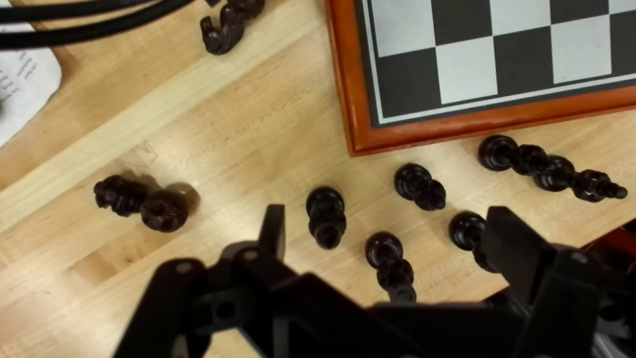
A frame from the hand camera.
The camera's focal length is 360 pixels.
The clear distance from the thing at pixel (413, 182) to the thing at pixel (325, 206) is 0.041m.
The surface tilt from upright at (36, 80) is 84°.
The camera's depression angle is 78°.
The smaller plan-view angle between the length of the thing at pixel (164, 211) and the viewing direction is 75°.
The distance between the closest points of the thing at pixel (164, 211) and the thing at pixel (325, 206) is 0.090m.
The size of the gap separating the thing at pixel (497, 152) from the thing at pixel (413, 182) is 0.040m.
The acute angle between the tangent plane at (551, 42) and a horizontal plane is 1°.
